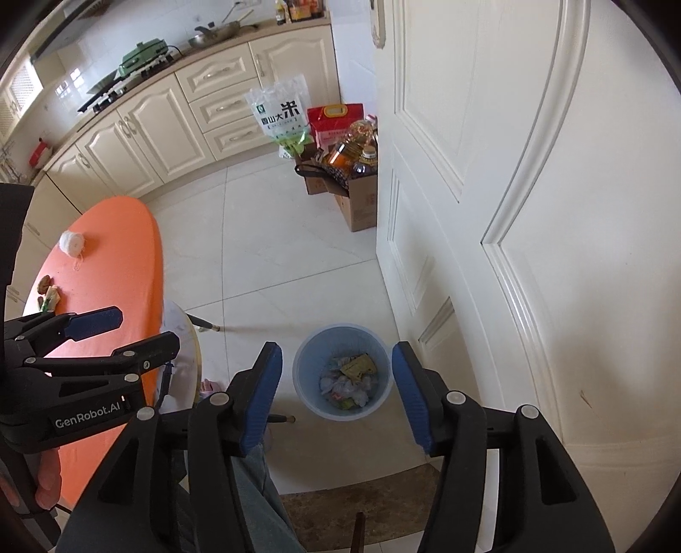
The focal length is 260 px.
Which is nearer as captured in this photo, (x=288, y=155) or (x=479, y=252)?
(x=479, y=252)

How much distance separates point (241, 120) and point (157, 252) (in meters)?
1.350

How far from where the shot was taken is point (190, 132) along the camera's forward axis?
1.196 m

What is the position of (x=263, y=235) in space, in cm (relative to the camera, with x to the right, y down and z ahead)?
(-34.2, -20.6, 120.2)

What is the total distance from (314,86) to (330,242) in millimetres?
899

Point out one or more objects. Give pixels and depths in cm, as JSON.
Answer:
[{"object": "white door", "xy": [531, 191], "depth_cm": 16.9}, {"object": "blue trash bin", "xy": [343, 340], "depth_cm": 75.1}, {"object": "yellow snack wrapper", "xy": [357, 365], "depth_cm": 81.7}]

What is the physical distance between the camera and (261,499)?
0.321m

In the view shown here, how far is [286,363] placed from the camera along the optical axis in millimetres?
913

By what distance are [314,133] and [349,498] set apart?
1503 mm

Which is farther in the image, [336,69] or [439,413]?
[336,69]

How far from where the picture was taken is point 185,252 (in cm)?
122.0

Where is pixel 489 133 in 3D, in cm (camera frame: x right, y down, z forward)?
(14.9, -14.1, 19.4)

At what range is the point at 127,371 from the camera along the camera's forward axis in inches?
3.88

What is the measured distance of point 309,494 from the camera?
2.226 ft

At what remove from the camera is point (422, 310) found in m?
0.584

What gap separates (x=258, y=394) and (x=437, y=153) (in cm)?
36.5

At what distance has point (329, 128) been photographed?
103.1 cm

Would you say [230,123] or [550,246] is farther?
[230,123]
